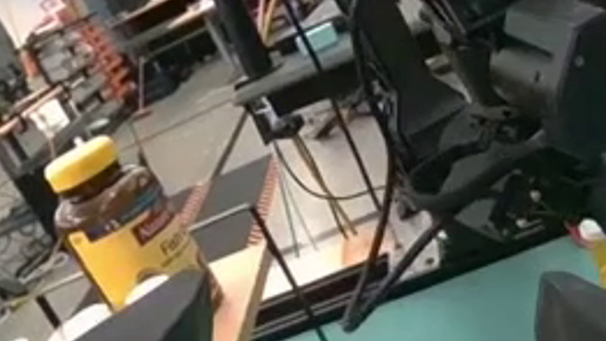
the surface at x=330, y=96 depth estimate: 44.9 inches.
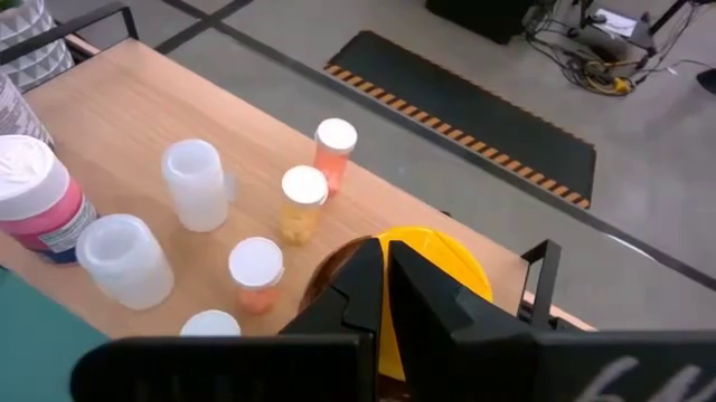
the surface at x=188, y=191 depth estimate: 8.0 inches.
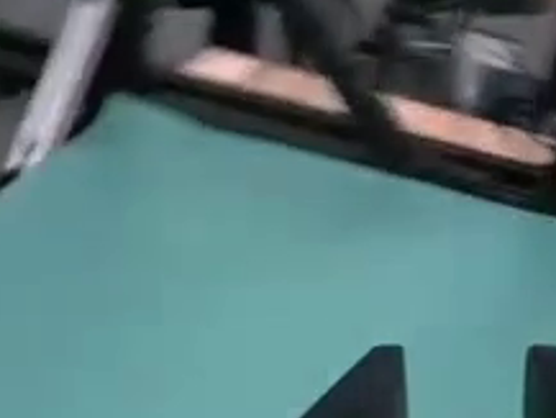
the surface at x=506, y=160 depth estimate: 25.9 inches.
